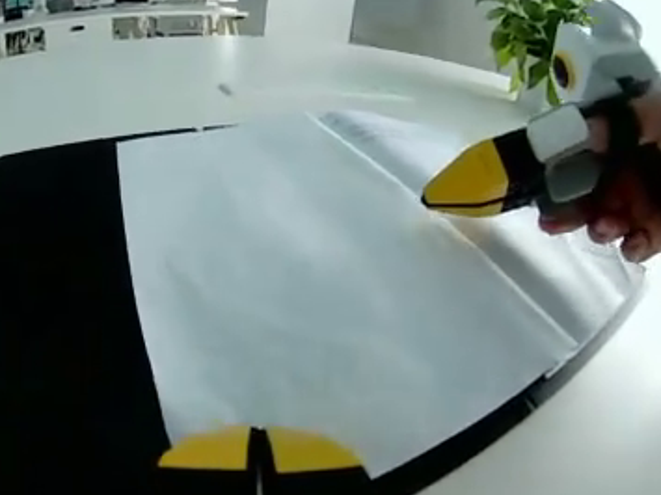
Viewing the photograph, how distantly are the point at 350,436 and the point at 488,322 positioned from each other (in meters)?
0.092

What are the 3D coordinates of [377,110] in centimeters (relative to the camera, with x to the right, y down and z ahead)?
(6.2, -16.9, 46.8)

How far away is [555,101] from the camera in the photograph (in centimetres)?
68.3

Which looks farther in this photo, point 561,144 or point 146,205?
point 146,205

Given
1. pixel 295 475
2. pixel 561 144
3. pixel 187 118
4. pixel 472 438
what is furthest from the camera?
pixel 187 118

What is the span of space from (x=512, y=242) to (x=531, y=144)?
0.086 m

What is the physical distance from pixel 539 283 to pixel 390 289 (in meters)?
0.099

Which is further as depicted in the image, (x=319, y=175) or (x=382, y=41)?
(x=382, y=41)

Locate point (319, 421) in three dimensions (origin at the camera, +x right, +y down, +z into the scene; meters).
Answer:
(-0.002, 0.060, 0.127)

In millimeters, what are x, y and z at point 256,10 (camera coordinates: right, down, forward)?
(-477, -1761, 2487)

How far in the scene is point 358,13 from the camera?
131.42 inches

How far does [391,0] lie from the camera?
2972mm

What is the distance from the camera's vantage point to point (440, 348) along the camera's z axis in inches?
6.34

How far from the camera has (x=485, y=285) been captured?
7.87 inches

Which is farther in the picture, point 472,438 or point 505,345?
point 505,345

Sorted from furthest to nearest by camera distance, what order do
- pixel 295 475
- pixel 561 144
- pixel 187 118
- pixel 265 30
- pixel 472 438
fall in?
1. pixel 265 30
2. pixel 187 118
3. pixel 561 144
4. pixel 472 438
5. pixel 295 475

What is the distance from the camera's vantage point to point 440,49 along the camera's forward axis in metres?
2.795

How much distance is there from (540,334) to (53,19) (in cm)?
264.2

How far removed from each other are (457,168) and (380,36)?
11.962ft

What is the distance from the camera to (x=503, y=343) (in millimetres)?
168

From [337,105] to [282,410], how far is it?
1.333ft

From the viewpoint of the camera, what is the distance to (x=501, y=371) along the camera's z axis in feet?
0.511

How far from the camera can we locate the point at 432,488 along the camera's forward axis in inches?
4.56
